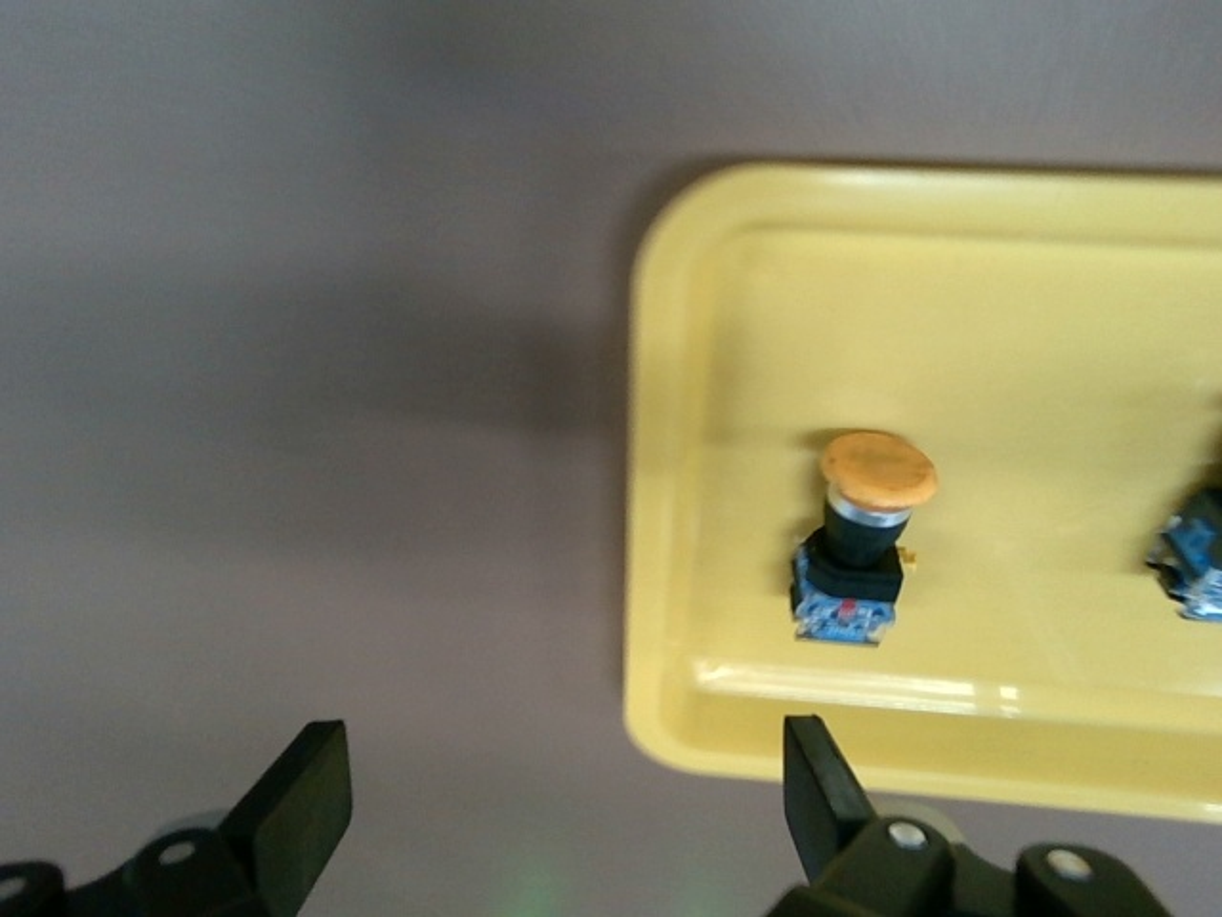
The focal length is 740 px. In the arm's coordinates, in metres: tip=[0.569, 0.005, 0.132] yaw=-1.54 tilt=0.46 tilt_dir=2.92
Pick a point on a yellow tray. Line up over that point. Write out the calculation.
Yellow tray: at (1070, 344)
Spot straight below the gripper: (625, 432)
Offset right in the image ≈ 0.146 m
Offset up in the image ≈ 0.042 m
Image right, in the arm's axes = (cos(yaw), sin(yaw)) = (cos(-1.54), sin(-1.54)) = (0.031, -1.000)
Image up, in the arm's axes = (-sin(yaw), cos(yaw)) = (1.000, 0.031)
Move = offset right * image right + offset up * image up = 0.146 * (0.031, -1.000) + 0.042 * (1.000, 0.031) = (0.047, -0.145) m
New position = tip + move = (0.569, 0.005) + (0.047, -0.145) = (0.616, -0.140) m
Distance to move = sqrt(0.047^2 + (-0.145)^2) = 0.152 m
Lined up before the move (within 0.02 m)? 0.152 >= 0.02, so no
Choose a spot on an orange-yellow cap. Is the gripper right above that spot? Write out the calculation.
Orange-yellow cap: at (879, 467)
Spot straight below the gripper: (625, 432)
Offset right in the image ≈ 0.088 m
Offset up in the image ≈ 0.003 m
Image right, in the arm's axes = (cos(yaw), sin(yaw)) = (cos(-1.54), sin(-1.54)) = (0.031, -1.000)
Image up, in the arm's axes = (-sin(yaw), cos(yaw)) = (1.000, 0.031)
Move = offset right * image right + offset up * image up = 0.088 * (0.031, -1.000) + 0.003 * (1.000, 0.031) = (0.006, -0.088) m
New position = tip + move = (0.569, 0.005) + (0.006, -0.088) = (0.575, -0.083) m
Distance to move = sqrt(0.006^2 + (-0.088)^2) = 0.088 m
Lined up (within 0.02 m)? 0.088 >= 0.02, so no
